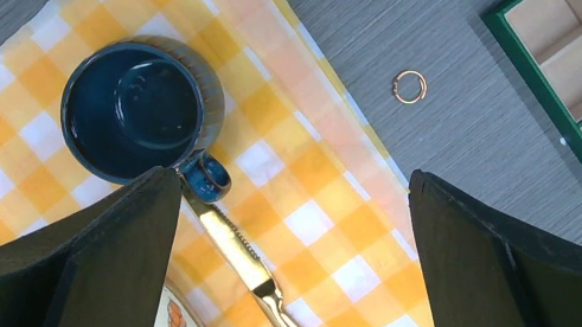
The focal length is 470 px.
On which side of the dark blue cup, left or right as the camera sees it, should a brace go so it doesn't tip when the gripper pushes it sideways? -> left
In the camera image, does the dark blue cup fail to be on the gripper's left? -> no
